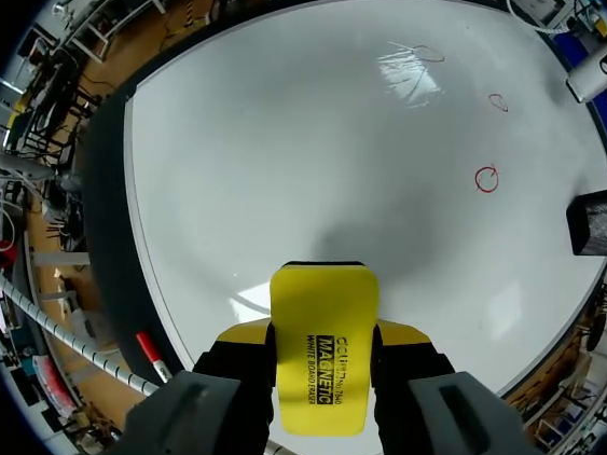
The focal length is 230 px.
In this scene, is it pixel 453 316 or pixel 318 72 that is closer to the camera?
pixel 453 316

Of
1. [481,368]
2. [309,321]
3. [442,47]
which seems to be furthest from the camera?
[442,47]

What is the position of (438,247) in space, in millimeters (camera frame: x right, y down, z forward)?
(113, 17, 167)

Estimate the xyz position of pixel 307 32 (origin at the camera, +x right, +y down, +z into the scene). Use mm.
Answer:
(-1, -229, 195)

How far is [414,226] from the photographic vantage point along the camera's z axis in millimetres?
170

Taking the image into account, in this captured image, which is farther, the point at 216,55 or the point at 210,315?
the point at 216,55

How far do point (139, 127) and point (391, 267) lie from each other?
0.324 metres

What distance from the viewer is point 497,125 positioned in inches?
6.43

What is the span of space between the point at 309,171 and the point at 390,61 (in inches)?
6.14

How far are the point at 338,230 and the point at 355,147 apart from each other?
2.83 inches

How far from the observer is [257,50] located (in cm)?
20.0

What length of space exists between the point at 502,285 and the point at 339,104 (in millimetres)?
240

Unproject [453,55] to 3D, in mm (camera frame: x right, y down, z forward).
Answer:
(179, -215, 173)

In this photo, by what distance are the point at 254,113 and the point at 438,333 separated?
26.4cm

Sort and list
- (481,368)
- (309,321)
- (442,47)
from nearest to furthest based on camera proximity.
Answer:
(309,321) → (481,368) → (442,47)

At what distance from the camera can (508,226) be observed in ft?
0.517

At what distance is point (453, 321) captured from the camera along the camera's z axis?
0.160m

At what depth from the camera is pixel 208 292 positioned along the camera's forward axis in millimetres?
186

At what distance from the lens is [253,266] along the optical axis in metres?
0.183

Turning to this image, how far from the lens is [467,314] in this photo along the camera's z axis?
0.159m

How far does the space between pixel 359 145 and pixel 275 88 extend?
0.102 metres

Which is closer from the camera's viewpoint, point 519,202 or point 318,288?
point 318,288

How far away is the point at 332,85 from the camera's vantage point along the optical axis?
0.187m
